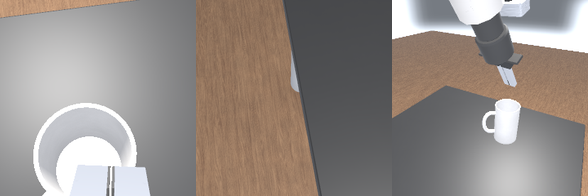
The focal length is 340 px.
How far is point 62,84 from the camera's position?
0.362m

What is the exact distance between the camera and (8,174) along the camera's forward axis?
0.335 m

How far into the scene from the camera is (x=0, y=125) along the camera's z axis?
34.9 cm

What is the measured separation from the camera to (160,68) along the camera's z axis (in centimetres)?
36.7

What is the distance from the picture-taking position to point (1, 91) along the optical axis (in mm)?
360

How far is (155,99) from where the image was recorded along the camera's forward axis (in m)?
0.357
